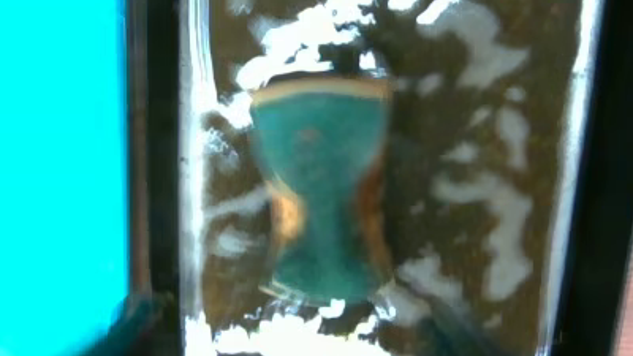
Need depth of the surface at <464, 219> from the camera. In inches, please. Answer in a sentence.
The camera is separated from the surface at <464, 219> by 9.2 inches.
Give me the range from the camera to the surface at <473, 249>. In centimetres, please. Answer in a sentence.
From the lens, the surface at <473, 249> is about 23.8 centimetres away.
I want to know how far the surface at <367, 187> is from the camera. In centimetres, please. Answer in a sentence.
From the lens, the surface at <367, 187> is about 21.1 centimetres away.
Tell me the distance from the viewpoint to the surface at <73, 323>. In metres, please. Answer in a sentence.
In this image, the depth of the surface at <73, 323> is roughly 0.267 metres.
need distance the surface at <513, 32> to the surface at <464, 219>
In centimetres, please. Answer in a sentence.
The surface at <513, 32> and the surface at <464, 219> sit about 8.3 centimetres from each other.
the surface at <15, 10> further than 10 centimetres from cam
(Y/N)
Y
